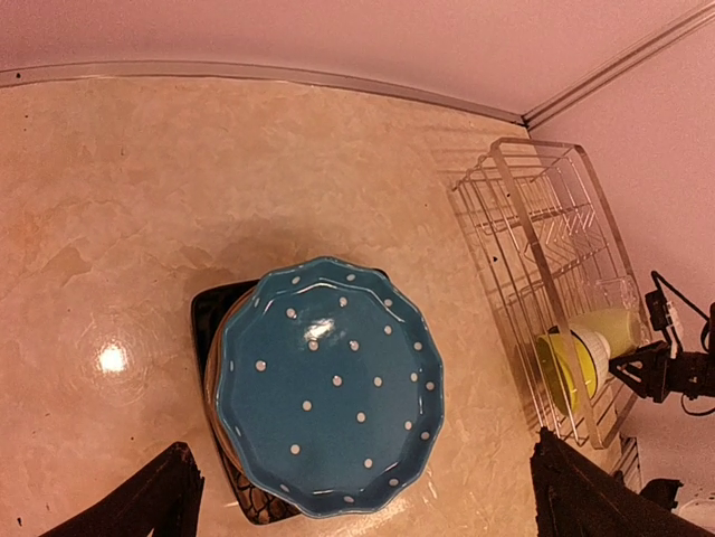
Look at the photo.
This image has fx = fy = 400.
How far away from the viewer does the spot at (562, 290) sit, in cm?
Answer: Approximately 60.9 cm.
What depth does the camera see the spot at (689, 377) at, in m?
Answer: Approximately 0.370 m.
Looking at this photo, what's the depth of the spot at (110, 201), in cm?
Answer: I'd say 28.6 cm.
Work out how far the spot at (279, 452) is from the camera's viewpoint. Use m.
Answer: The depth is 0.248 m.
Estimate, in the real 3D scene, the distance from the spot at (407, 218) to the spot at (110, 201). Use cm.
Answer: It comes to 32.0 cm.
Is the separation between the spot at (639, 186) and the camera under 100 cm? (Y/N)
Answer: Y
